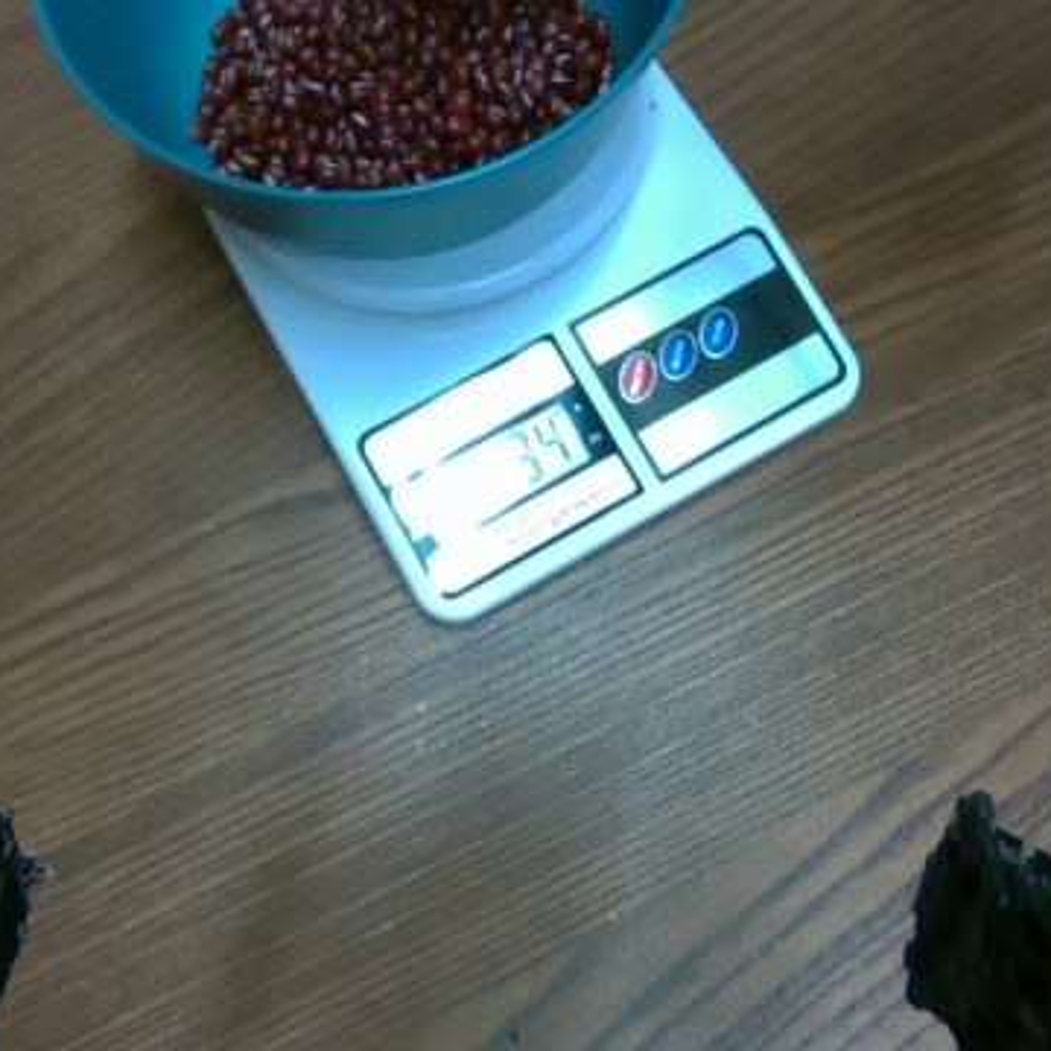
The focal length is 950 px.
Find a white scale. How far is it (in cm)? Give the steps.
Position in the image: (550, 375)
Edge pixels: (325, 427), (753, 194)
Apparent size = sqrt((753 - 325)^2 + (427 - 194)^2) = 487 px
Physical size: about 15.1 cm
Depth = focal length * physical size / apparent size = 950 * 15.1 / 487 = 29.5 cm
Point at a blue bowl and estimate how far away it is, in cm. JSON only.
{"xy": [126, 45], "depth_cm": 25.7}
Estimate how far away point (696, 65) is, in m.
0.333
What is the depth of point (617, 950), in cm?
26.4
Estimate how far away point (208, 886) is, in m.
0.272
